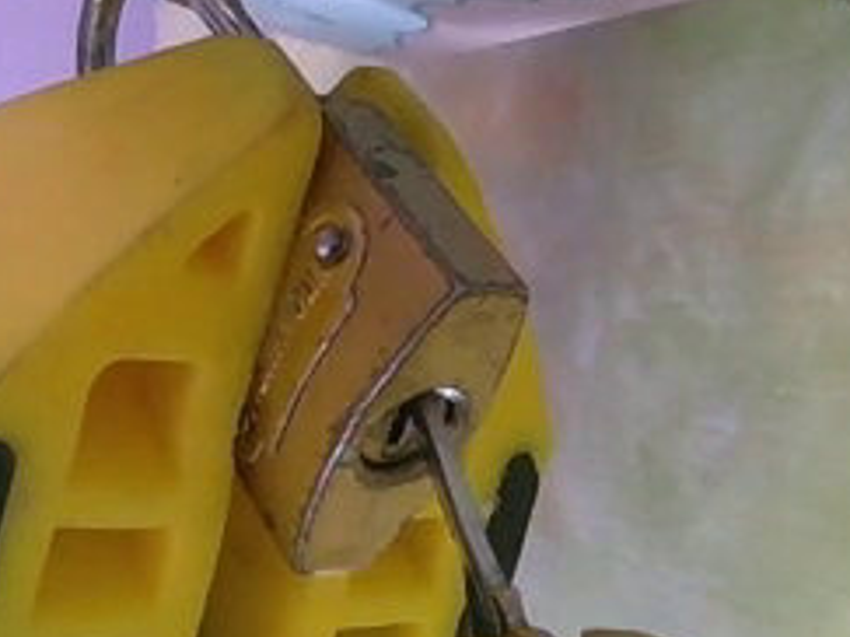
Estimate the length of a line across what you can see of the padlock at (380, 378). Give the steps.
True span ≈ 3.3 cm
Edge pixels: (332, 571), (433, 174)
Span in the image = √((433 - 332)² + (571 - 174)²) = 410 px
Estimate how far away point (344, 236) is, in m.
0.11
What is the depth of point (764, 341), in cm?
17.0
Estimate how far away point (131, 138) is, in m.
0.11
